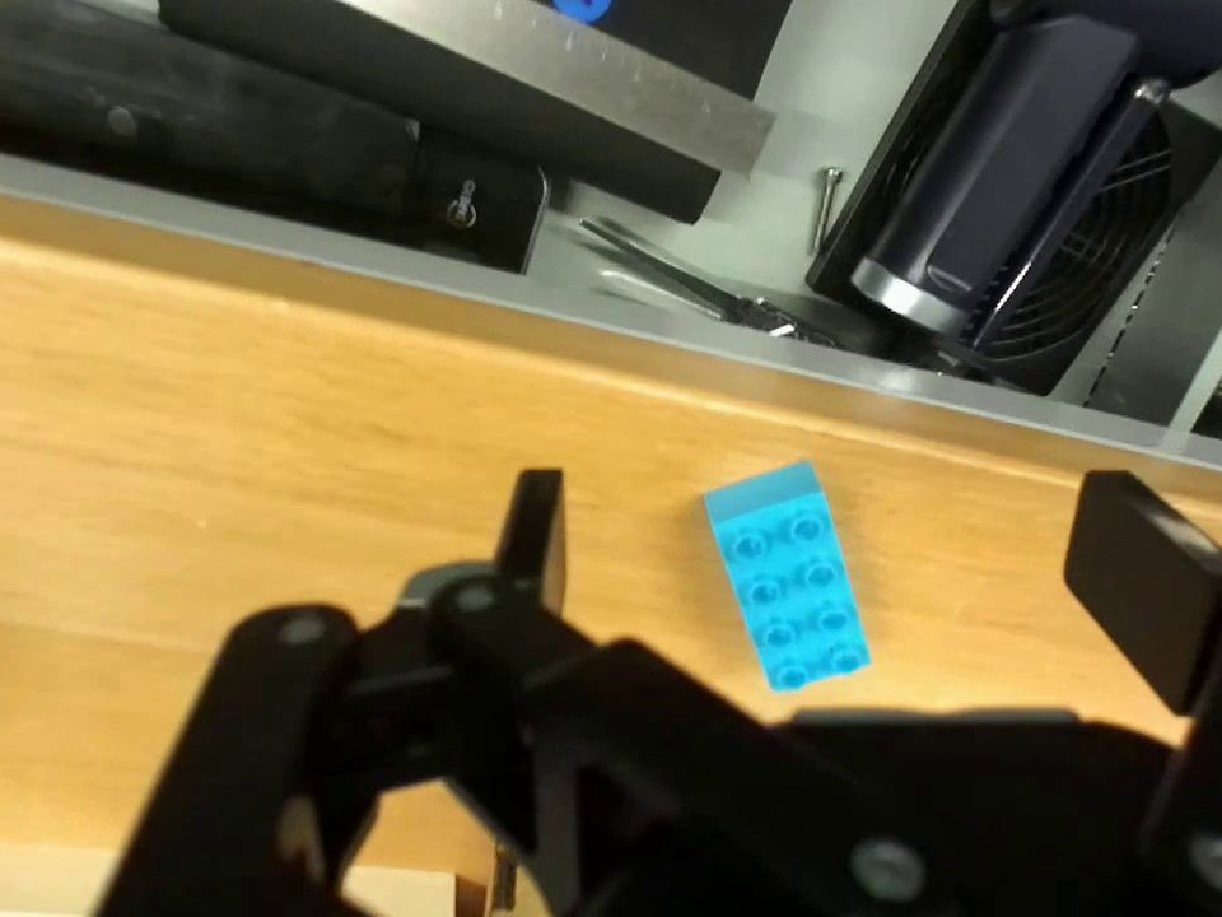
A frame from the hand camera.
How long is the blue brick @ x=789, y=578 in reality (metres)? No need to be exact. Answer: Looks like 0.07 metres.
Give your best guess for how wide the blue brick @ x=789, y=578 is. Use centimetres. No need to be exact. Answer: Best guess: 3 centimetres.
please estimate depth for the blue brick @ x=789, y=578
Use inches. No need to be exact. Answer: Around 11 inches.
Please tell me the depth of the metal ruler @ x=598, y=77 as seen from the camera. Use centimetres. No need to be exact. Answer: About 34 centimetres from the camera.
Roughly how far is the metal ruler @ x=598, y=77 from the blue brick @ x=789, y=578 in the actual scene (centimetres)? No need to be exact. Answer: ~19 centimetres
